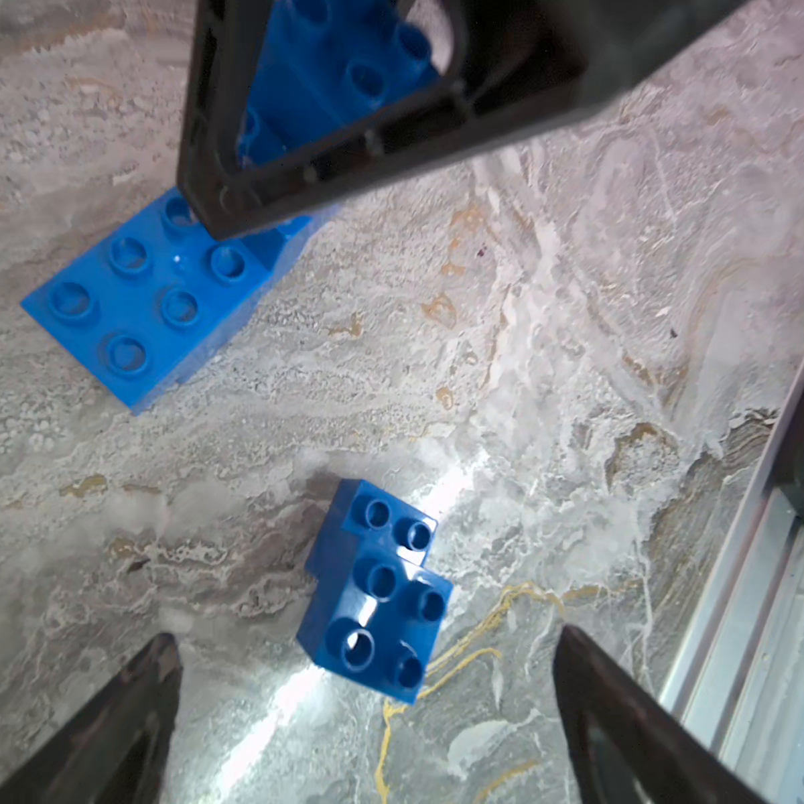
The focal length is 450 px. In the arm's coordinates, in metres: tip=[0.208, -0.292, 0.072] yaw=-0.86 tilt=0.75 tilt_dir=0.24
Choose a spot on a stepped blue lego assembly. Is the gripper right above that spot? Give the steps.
Stepped blue lego assembly: at (376, 610)
Where the gripper would land: (332, 617)
Offset right in the picture ≈ 0.012 m
Offset up in the picture ≈ 0.000 m
Picture right, in the arm's axes = (cos(yaw), sin(yaw)) = (cos(-0.86), sin(-0.86)) = (0.652, -0.758)
Picture up, in the arm's axes = (-sin(yaw), cos(yaw)) = (0.758, 0.652)
Move = offset right · picture right + offset up · picture up = 0.012 · (0.652, -0.758) + 0.000 · (0.758, 0.652) = (0.008, -0.009) m
New position = tip + move = (0.208, -0.292) + (0.008, -0.009) = (0.216, -0.301) m
Length of the move = √(0.008² + (-0.009)²) = 0.012 m
Lined up (within 0.02 m)? 0.012 < 0.02, so yes
